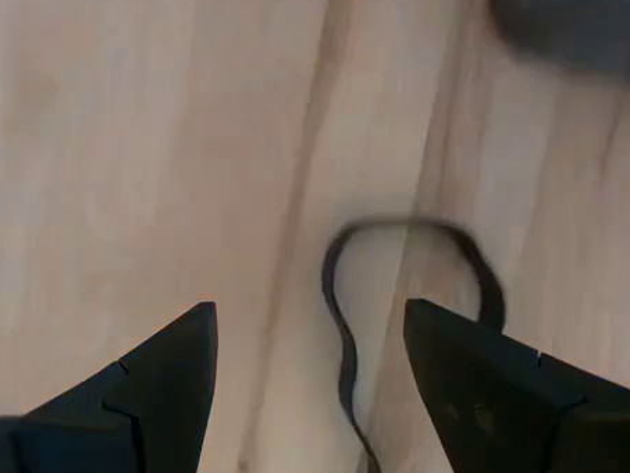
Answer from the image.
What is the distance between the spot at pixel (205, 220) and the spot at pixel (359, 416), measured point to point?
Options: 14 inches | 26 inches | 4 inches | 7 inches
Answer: 4 inches
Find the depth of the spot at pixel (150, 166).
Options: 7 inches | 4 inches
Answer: 7 inches
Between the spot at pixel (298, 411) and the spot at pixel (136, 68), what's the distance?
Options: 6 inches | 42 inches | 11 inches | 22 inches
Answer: 6 inches
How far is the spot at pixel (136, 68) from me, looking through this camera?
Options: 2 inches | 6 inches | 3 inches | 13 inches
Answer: 6 inches
